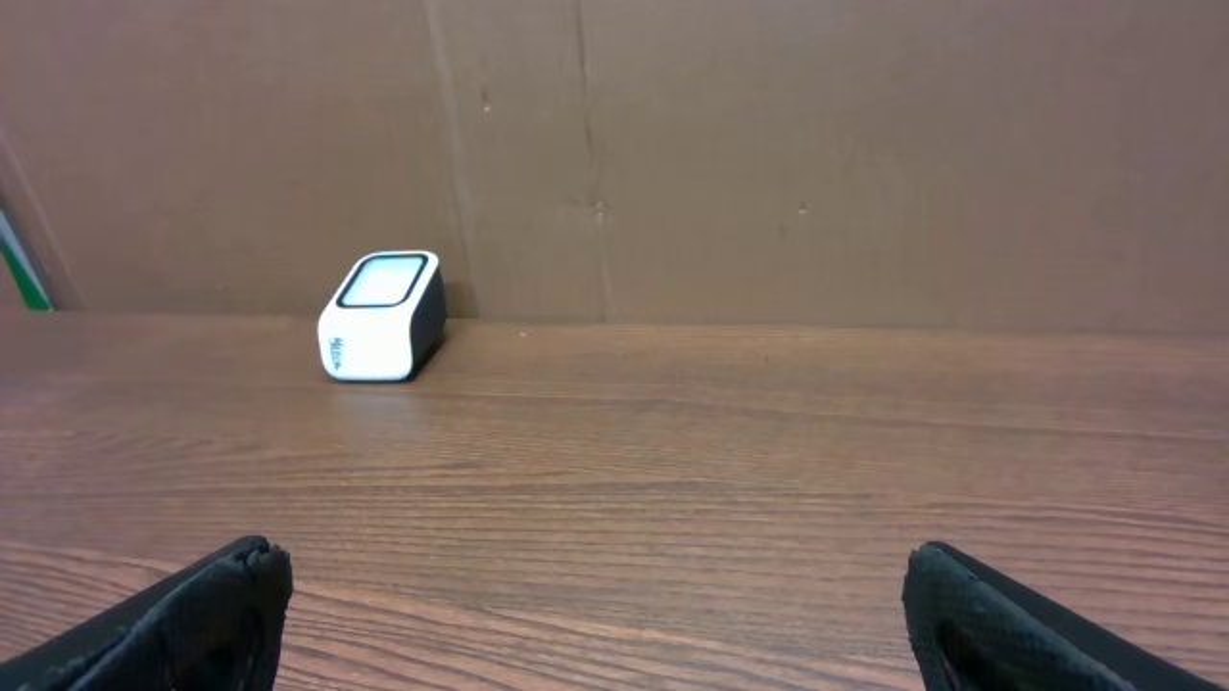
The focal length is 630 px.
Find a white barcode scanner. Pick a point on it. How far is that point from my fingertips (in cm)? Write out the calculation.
Where the fingertips would meet: at (607, 571), depth ≈ 9.5 cm
White barcode scanner: at (381, 317), depth ≈ 55.0 cm
Forward = object depth - fingertip depth = 55.0 - 9.5 = 45.5 cm
Right of the fingertips ≈ -20.1 cm
Down from the fingertips ≈ -5.7 cm
Distance = √(forward² + right² + down²) = √(45.5² + (-20.1)² + (-5.7)²) = 50.1 cm
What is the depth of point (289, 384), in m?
0.579
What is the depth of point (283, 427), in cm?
50.9
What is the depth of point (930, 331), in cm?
58.0
